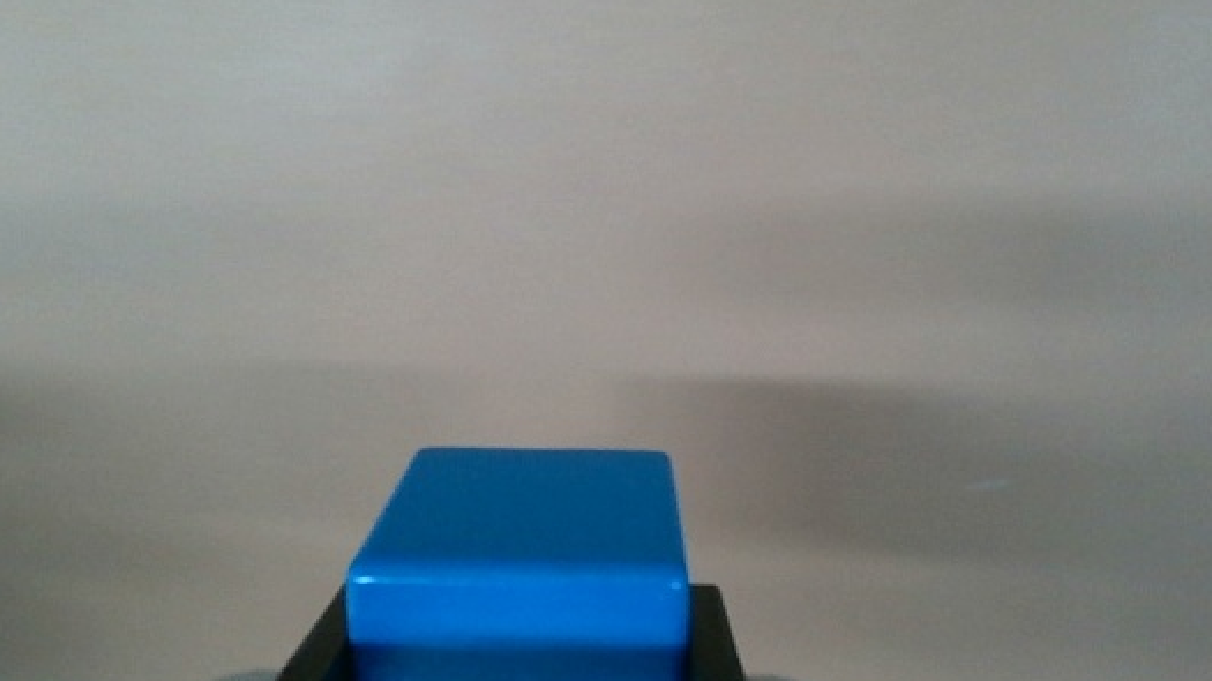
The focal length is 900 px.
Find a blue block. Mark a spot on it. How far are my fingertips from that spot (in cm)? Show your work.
Where the fingertips would meet: pixel (535, 633), depth ≈ 16.4 cm
Blue block: pixel (520, 594), depth ≈ 13.4 cm
Forward = object depth - fingertip depth = 13.4 - 16.4 = -3.0 cm
Right of the fingertips ≈ 0.0 cm
Down from the fingertips ≈ -1.7 cm
Distance = sqrt(forward^2 + right^2 + down^2) = sqrt((-3.0)^2 + 0.0^2 + (-1.7)^2) = 3.4 cm
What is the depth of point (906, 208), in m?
0.278
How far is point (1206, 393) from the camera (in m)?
0.276
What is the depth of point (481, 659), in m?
0.135
